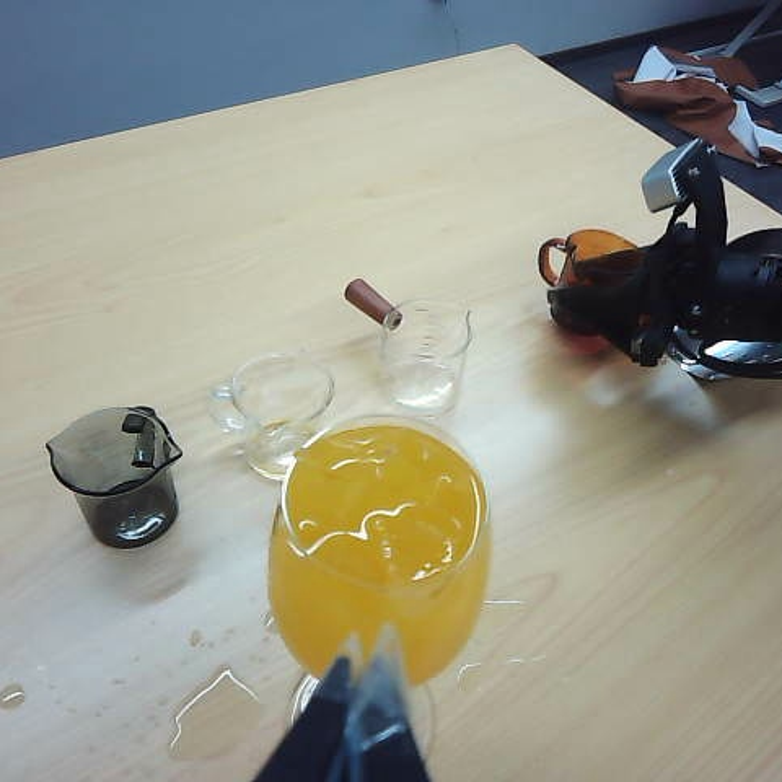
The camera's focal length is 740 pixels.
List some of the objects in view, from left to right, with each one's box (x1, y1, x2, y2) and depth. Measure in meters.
- black transparent pitcher: [46, 406, 182, 547], 0.432 m
- clear glass cup: [210, 354, 334, 479], 0.507 m
- orange juice glass: [269, 417, 490, 684], 0.218 m
- clear glass cup: [380, 300, 472, 415], 0.562 m

